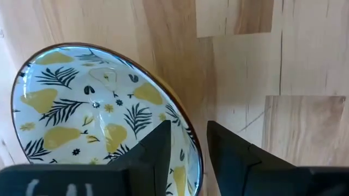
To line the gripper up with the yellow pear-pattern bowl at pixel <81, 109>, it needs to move 82 mm to the left.
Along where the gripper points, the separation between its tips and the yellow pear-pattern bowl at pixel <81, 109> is 28 mm.
